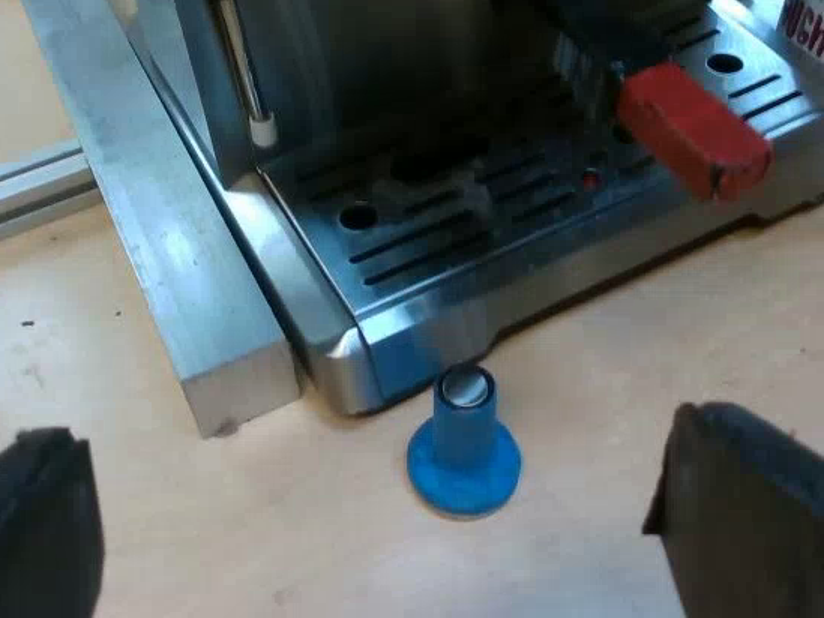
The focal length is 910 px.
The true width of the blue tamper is 1.9 inches.
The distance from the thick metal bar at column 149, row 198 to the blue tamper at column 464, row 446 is 8.4 inches.
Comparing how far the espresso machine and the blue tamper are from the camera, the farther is the espresso machine.
